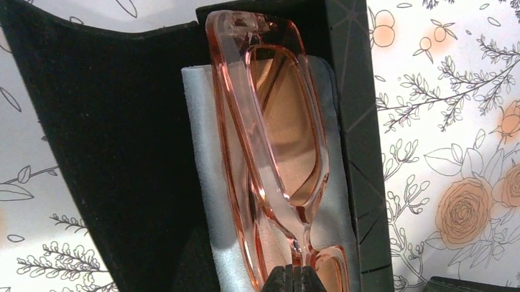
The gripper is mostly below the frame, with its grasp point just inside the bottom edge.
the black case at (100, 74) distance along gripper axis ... 2.5 cm
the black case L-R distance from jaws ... left: 5.9 cm
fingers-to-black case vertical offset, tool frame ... up: 5.8 cm
